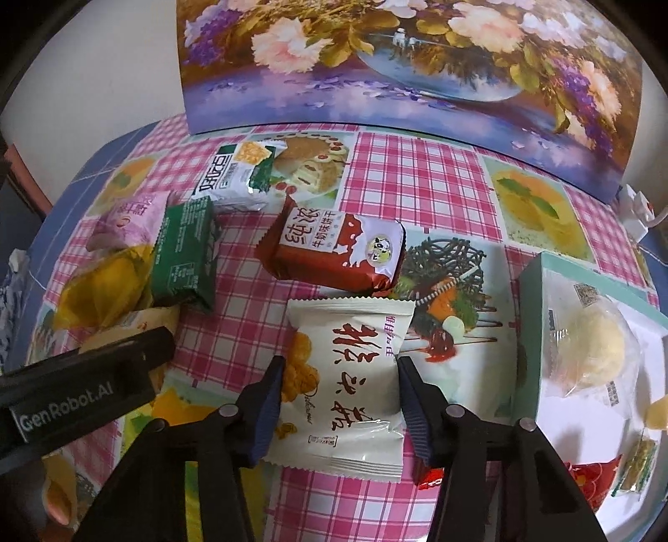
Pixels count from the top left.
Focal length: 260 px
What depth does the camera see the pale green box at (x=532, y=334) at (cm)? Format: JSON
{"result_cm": 10.9}
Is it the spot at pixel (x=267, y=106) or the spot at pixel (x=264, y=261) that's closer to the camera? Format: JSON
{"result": "spot at pixel (x=264, y=261)"}
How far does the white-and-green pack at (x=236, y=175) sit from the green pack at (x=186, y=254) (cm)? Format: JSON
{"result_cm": 7.2}
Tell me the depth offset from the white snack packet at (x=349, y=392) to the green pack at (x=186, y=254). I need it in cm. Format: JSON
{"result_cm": 3.2}
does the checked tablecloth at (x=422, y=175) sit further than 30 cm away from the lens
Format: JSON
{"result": false}
